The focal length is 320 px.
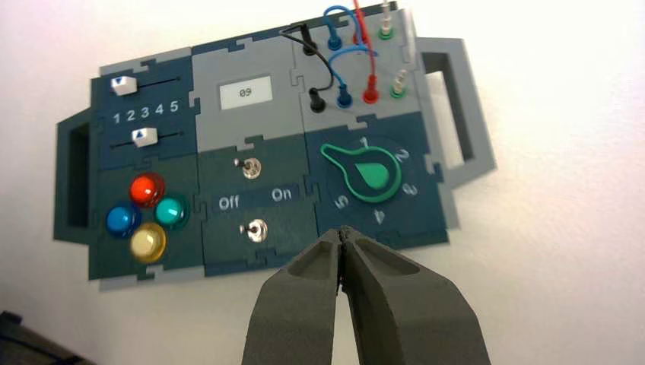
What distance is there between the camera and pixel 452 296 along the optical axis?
0.249 feet

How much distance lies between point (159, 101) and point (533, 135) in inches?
14.21

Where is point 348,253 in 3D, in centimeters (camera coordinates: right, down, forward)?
(1.0, 2.6, 11.7)

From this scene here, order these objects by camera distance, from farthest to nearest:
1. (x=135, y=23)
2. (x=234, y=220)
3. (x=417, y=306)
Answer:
(x=135, y=23) > (x=234, y=220) > (x=417, y=306)

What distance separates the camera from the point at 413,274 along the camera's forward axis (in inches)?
3.45

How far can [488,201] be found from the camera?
30.3 centimetres

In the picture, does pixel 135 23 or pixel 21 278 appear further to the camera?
pixel 135 23

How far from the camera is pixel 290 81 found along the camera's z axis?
0.953 feet

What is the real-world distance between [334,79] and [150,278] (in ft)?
0.763

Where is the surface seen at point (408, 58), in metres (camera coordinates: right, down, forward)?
(0.075, -0.106, 0.278)

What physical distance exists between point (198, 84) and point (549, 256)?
356 millimetres

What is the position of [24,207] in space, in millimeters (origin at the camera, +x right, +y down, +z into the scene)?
(-358, 33, 388)

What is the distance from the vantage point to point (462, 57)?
27.2cm

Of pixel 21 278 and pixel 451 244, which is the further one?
pixel 21 278

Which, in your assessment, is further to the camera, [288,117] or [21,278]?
[21,278]

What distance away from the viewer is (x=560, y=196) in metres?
0.298

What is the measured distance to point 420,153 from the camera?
260 mm

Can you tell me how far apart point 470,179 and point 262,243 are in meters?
0.174

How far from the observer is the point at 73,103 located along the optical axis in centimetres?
40.7

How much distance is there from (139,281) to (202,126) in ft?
0.474

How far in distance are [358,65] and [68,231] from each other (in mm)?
302

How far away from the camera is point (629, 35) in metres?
0.324

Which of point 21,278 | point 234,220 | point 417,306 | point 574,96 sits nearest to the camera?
point 417,306
